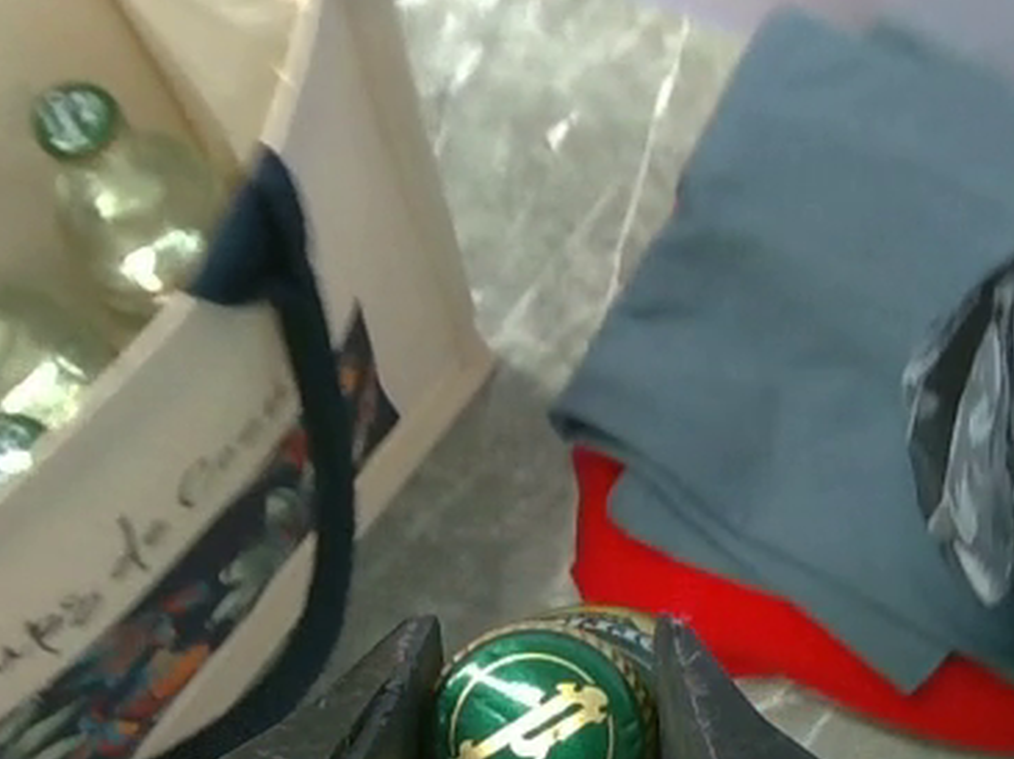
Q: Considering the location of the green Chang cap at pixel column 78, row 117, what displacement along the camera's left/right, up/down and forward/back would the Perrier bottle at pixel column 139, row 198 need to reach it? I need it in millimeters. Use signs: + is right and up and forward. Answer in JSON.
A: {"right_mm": -10, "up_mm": 18, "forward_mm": -24}
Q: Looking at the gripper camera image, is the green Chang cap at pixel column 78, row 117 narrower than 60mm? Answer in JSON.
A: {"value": true}
